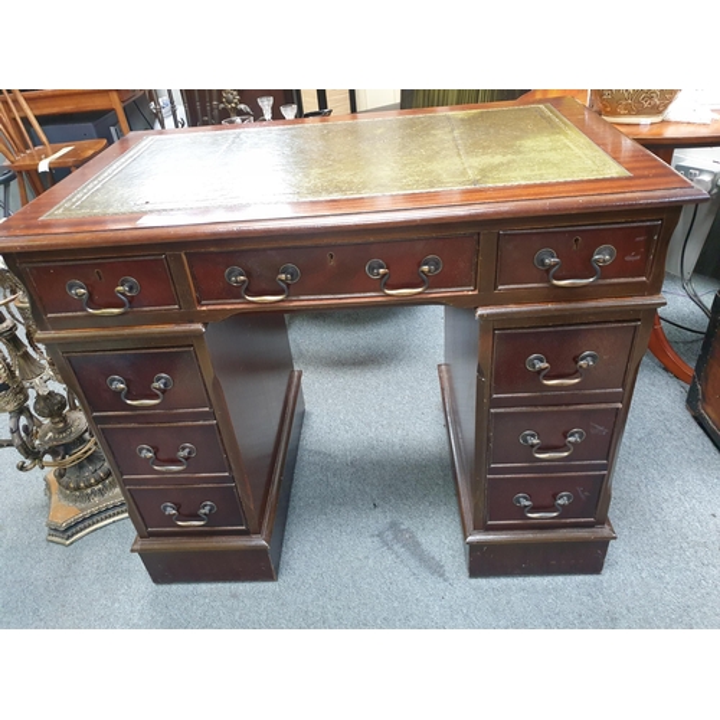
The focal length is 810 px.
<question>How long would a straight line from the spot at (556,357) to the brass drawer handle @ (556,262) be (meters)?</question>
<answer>0.18 metres.</answer>
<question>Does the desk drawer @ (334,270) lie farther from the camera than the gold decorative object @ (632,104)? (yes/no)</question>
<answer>No.</answer>
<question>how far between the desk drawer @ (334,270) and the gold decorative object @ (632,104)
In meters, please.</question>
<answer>0.87 metres.</answer>
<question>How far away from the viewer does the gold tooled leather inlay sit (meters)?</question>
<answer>1.40 metres.</answer>
